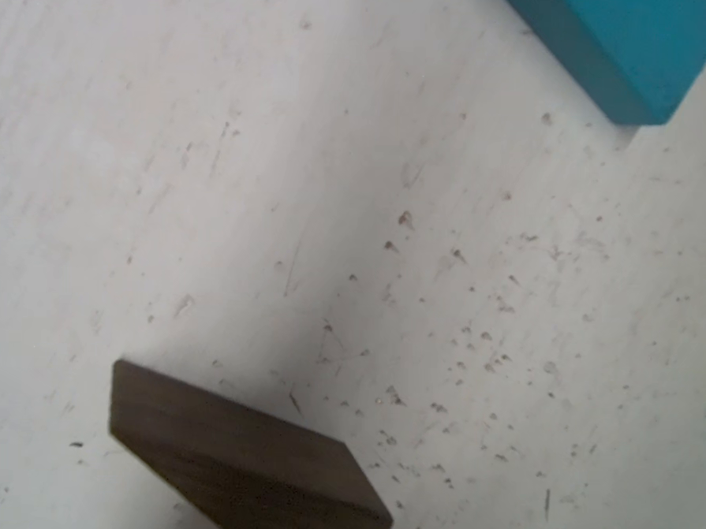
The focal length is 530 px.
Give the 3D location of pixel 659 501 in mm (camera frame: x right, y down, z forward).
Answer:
(107, 78, 189)

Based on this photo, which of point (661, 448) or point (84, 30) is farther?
point (661, 448)

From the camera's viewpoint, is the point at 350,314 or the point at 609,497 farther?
the point at 609,497

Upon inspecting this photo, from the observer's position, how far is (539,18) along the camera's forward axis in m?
0.122

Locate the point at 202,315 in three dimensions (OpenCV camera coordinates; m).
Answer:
(-0.033, 0.010, 0.112)

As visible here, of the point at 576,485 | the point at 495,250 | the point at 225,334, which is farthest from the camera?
the point at 576,485

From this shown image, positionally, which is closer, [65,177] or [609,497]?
[65,177]

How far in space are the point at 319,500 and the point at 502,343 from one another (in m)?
0.069

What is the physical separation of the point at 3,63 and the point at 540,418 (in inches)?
6.01

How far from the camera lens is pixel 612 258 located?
154 mm

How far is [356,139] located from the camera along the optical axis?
11.7 centimetres

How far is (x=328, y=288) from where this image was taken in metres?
0.122

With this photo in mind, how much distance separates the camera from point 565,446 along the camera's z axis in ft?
0.539

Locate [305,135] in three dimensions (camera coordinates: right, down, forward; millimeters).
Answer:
(-10, -25, 113)

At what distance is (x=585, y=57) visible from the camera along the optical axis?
4.93 inches

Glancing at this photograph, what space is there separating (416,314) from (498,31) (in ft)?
0.205

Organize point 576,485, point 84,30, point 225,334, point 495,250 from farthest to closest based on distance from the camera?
point 576,485 → point 495,250 → point 225,334 → point 84,30

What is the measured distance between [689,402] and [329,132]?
151 mm

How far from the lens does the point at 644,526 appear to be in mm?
189

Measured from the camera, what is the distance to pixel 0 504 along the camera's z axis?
10.4cm

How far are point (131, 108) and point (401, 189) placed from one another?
2.33 inches

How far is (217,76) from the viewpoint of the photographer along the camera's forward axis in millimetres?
104
